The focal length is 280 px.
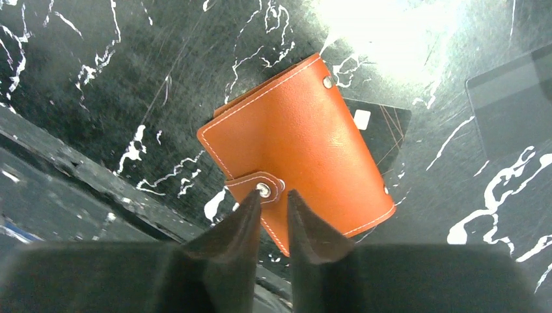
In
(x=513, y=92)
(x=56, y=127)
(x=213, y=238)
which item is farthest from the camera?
(x=56, y=127)

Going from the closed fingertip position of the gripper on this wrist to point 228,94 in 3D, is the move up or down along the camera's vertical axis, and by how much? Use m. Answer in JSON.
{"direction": "up", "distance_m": 0.057}

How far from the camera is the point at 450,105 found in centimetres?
15.8

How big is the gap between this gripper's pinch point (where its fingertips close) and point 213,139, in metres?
0.049

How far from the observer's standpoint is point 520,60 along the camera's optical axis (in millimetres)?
147

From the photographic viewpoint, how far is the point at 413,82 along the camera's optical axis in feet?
0.509

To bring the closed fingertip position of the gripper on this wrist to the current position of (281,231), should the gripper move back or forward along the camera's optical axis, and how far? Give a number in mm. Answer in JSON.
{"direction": "forward", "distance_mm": 30}

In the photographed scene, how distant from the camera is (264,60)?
157 mm

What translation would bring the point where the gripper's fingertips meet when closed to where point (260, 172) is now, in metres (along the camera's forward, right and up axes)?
(0.016, -0.008, 0.011)

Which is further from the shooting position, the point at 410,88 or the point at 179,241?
the point at 179,241

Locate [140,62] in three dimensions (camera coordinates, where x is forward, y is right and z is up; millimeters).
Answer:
(163, -79, 56)

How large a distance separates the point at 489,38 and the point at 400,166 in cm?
8.0

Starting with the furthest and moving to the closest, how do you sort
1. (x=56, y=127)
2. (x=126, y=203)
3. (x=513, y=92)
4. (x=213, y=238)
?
1. (x=126, y=203)
2. (x=56, y=127)
3. (x=513, y=92)
4. (x=213, y=238)

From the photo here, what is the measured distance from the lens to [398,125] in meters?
0.165

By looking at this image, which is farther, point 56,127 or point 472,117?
point 56,127

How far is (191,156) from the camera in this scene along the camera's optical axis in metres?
0.183

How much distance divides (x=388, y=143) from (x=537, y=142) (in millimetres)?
84

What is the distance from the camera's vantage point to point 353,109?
6.43 inches

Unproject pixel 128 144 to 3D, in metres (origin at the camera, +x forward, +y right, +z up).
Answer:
(0.183, -0.097, 0.010)

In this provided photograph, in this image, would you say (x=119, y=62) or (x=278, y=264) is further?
(x=278, y=264)

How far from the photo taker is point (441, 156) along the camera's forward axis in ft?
0.558

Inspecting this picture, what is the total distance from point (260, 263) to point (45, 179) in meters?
0.170

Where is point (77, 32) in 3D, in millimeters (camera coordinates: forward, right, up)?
(159, -113, 72)

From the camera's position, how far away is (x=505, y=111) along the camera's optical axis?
157mm

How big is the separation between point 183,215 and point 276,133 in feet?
0.319

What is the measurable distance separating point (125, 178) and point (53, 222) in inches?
3.23

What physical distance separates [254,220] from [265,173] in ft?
0.197
